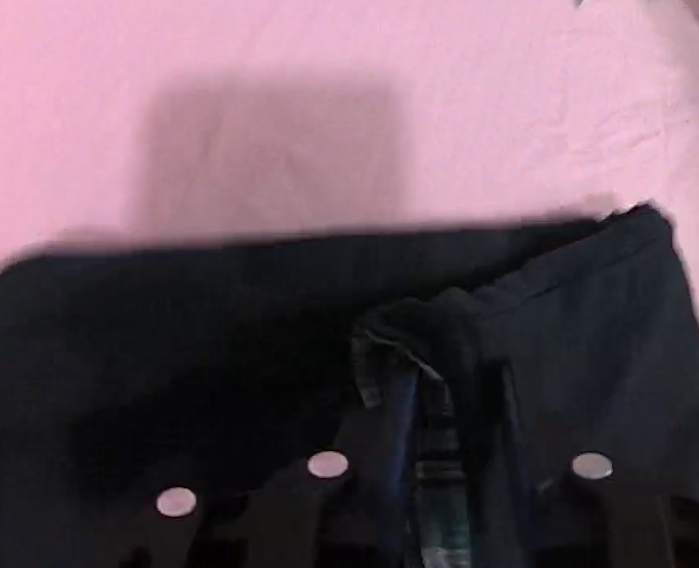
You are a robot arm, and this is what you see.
Pick the farther one: point (696, 440) or point (307, 564).
A. point (696, 440)
B. point (307, 564)
Answer: A
Find the depth of point (247, 278).
A. 15.6cm
B. 27.4cm
Answer: A
Please tell me the depth of point (161, 105) as seen from the camera.
A. 34.2cm
B. 17.1cm
Answer: B
distance camera point (696, 548)
A. 45.6cm
B. 11.1cm
C. 22.5cm
D. 5.5cm
Answer: D
Point (94, 224) vs point (459, 173): is the first one nearer the camera?
A. Yes
B. No
Answer: A
